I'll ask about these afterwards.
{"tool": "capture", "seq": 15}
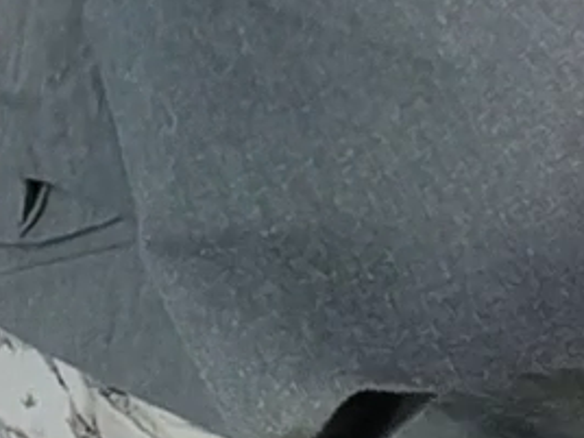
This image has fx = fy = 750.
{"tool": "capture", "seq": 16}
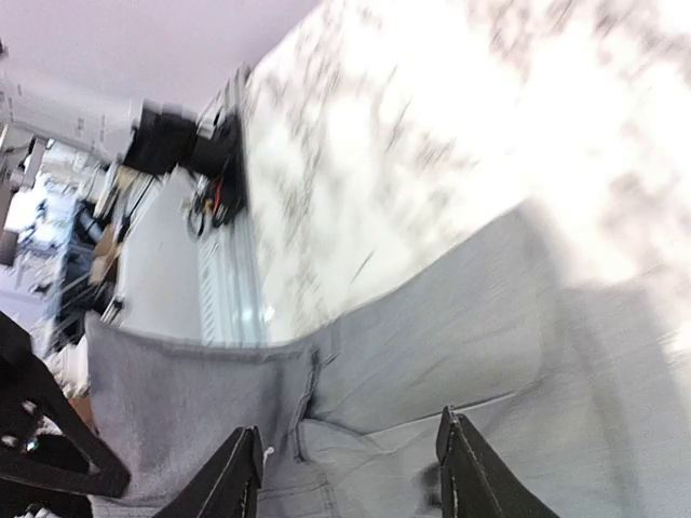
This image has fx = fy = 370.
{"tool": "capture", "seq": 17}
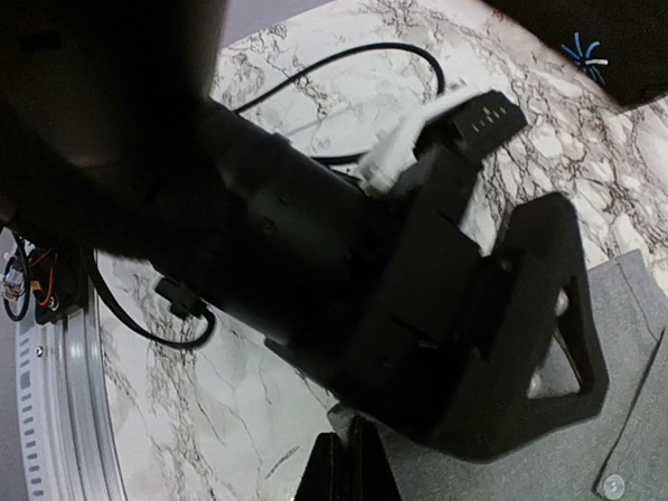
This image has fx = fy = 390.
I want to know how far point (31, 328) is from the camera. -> ~11.2 in.
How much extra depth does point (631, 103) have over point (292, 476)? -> ~1.7 in.
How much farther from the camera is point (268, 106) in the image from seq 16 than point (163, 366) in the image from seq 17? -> 9.5 in.
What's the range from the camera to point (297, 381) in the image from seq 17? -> ~8.3 in.
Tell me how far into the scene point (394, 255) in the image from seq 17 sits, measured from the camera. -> ~3.3 in.
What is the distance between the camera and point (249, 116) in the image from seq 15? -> ~7.5 in.
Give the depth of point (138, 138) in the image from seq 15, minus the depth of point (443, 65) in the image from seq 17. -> -3.5 in.
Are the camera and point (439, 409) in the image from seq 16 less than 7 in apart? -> No.
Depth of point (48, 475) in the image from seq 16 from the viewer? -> ~4.8 in.
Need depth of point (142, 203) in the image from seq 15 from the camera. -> ~8.2 in.
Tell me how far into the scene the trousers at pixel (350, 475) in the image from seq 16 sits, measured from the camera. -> ~9.6 in.
